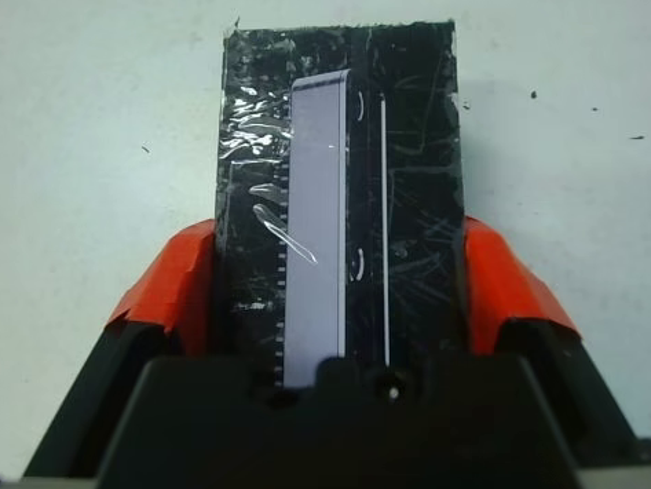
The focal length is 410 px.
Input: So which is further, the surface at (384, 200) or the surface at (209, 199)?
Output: the surface at (209, 199)
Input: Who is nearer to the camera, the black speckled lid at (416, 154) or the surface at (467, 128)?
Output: the black speckled lid at (416, 154)
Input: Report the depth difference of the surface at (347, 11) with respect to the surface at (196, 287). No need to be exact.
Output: 3 inches
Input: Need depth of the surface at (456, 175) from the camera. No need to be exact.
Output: 4 inches
